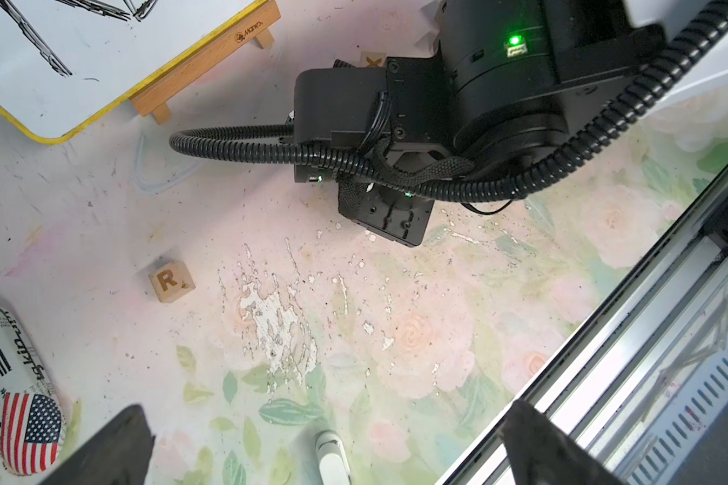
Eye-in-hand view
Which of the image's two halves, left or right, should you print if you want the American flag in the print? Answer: Left
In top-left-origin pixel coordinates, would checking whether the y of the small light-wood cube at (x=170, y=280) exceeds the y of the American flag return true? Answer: No
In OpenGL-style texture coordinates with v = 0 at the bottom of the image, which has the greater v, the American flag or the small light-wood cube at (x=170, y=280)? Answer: The small light-wood cube
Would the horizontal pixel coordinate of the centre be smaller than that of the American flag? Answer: No
